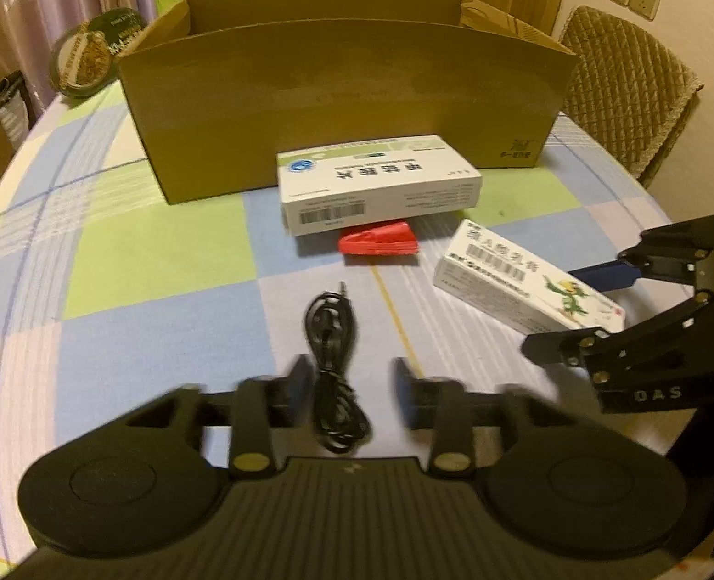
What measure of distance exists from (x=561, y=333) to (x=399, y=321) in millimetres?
90

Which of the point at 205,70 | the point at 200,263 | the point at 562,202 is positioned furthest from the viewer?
the point at 562,202

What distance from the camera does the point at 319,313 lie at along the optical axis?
0.18 m

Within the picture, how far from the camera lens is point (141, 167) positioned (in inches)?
10.00

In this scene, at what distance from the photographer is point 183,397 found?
8.4 centimetres

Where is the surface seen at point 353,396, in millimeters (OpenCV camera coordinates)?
(-1, 50, 154)

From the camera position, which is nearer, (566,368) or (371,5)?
(566,368)

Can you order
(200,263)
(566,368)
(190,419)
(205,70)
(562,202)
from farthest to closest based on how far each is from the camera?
(562,202), (200,263), (566,368), (205,70), (190,419)

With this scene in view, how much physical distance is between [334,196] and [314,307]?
0.202 feet

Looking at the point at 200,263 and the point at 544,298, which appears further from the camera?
the point at 200,263

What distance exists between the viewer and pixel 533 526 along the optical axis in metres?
0.04

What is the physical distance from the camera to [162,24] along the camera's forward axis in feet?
0.58

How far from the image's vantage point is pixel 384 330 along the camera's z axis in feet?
0.61

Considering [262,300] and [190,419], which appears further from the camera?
[262,300]

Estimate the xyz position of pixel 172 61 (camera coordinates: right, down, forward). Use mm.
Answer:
(-103, -128, 139)

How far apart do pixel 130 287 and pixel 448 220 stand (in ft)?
0.74

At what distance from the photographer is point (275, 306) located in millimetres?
190

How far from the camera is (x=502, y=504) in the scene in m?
0.05

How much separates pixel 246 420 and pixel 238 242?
0.16 metres

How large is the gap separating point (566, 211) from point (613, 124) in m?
0.66

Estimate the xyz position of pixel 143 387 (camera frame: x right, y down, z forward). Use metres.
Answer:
(-0.116, 0.054, 0.155)

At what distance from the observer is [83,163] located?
10.16 inches

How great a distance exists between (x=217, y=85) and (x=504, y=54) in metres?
0.19
